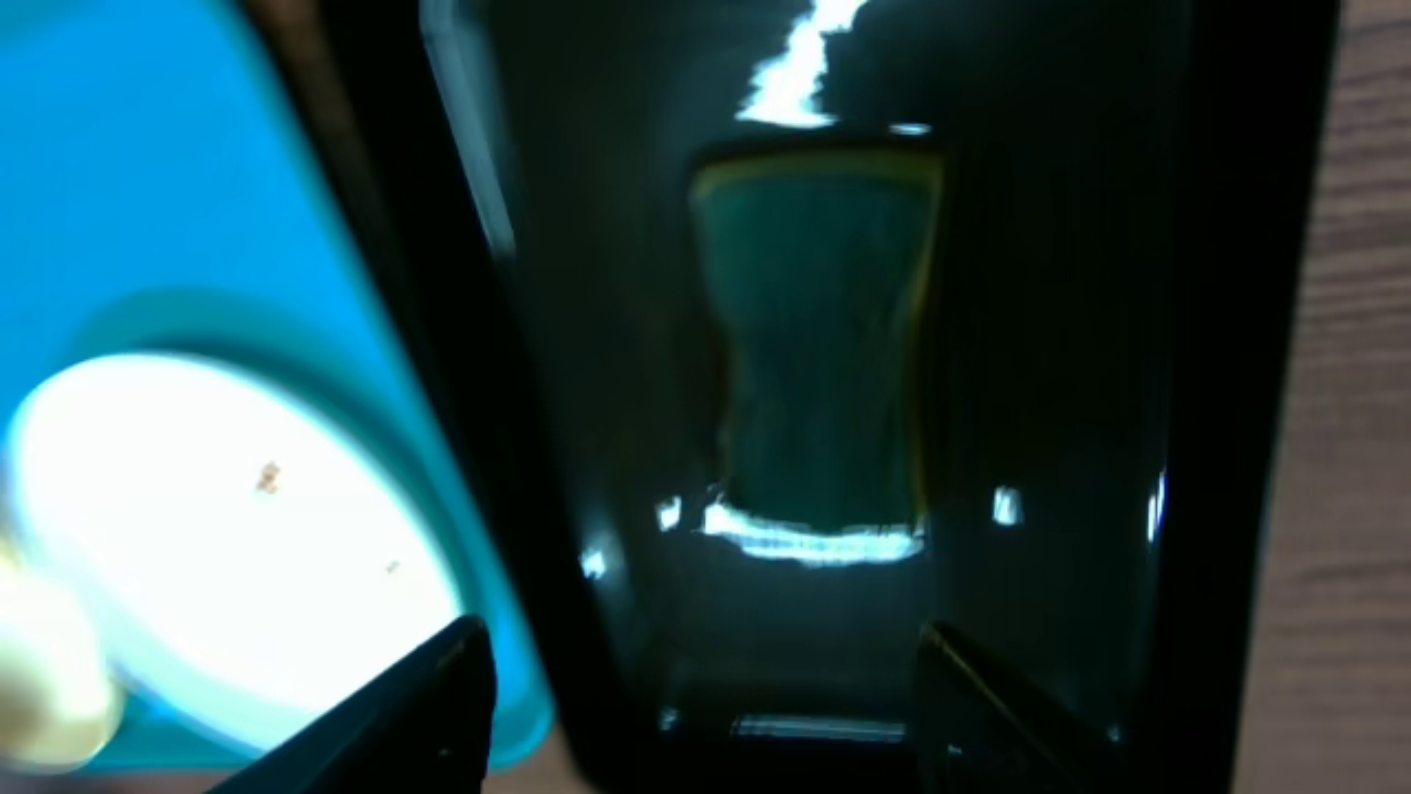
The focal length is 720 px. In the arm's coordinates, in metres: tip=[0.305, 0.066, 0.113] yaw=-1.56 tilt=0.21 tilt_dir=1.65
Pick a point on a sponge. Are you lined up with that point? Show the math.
Sponge: pixel (821, 362)
Going straight down, the gripper lands at: (789, 339)
Offset right in the image ≈ 0.009 m
Offset up in the image ≈ -0.006 m
Image right, in the arm's axes = (cos(yaw), sin(yaw)) = (cos(-1.56), sin(-1.56)) = (0.011, -1.000)
Image up, in the arm's axes = (-sin(yaw), cos(yaw)) = (1.000, 0.011)
Move = offset right * image right + offset up * image up = 0.009 * (0.011, -1.000) + (-0.006) * (1.000, 0.011) = (-0.006, -0.009) m
New position = tip + move = (0.305, 0.066) + (-0.006, -0.009) = (0.299, 0.057) m
Length of the move = sqrt((-0.006)^2 + (-0.009)^2) = 0.011 m
Lined up (within 0.02 m)? 0.011 < 0.02, so yes
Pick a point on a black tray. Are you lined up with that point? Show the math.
Black tray: pixel (1059, 329)
Going straight down, the gripper lands at: (789, 339)
Offset right in the image ≈ 0.069 m
Offset up in the image ≈ 0.009 m
Image right, in the arm's axes = (cos(yaw), sin(yaw)) = (cos(-1.56), sin(-1.56)) = (0.011, -1.000)
Image up, in the arm's axes = (-sin(yaw), cos(yaw)) = (1.000, 0.011)
Move = offset right * image right + offset up * image up = 0.069 * (0.011, -1.000) + 0.009 * (1.000, 0.011) = (0.010, -0.069) m
New position = tip + move = (0.305, 0.066) + (0.010, -0.069) = (0.315, -0.003) m
Length of the move = sqrt(0.010^2 + (-0.069)^2) = 0.070 m
Lined up (within 0.02 m)? 0.070 >= 0.02, so no
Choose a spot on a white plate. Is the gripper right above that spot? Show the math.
White plate: pixel (221, 550)
Going straight down, the gripper lands at: (789, 339)
Offset right in the image ≈ -0.226 m
Offset up in the image ≈ -0.110 m
Image right, in the arm's axes = (cos(yaw), sin(yaw)) = (cos(-1.56), sin(-1.56)) = (0.011, -1.000)
Image up, in the arm's axes = (-sin(yaw), cos(yaw)) = (1.000, 0.011)
Move = offset right * image right + offset up * image up = -0.226 * (0.011, -1.000) + (-0.110) * (1.000, 0.011) = (-0.112, 0.225) m
New position = tip + move = (0.305, 0.066) + (-0.112, 0.225) = (0.193, 0.291) m
Length of the move = sqrt((-0.112)^2 + 0.225^2) = 0.251 m
Lined up (within 0.02 m)? 0.251 >= 0.02, so no
